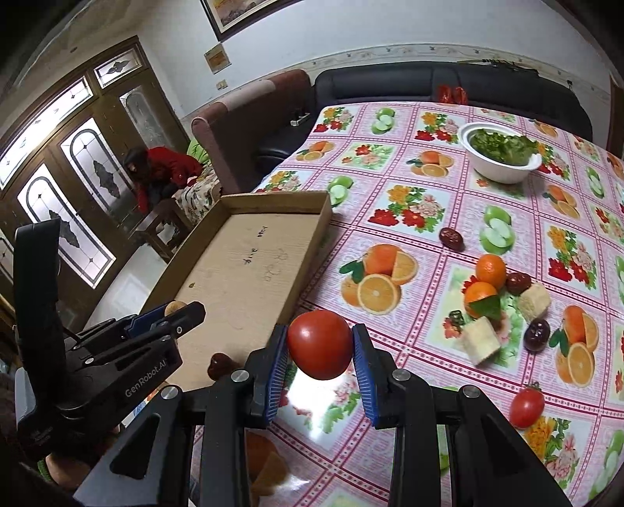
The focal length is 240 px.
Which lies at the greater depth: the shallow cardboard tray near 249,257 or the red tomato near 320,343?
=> The shallow cardboard tray
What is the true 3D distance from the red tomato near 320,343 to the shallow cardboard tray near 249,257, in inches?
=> 9.5 inches
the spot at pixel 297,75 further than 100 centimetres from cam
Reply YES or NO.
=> YES
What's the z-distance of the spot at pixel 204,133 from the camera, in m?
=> 1.090 metres
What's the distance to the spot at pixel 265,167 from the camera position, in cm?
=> 139.4 centimetres
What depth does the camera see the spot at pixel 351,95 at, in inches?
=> 49.5 inches
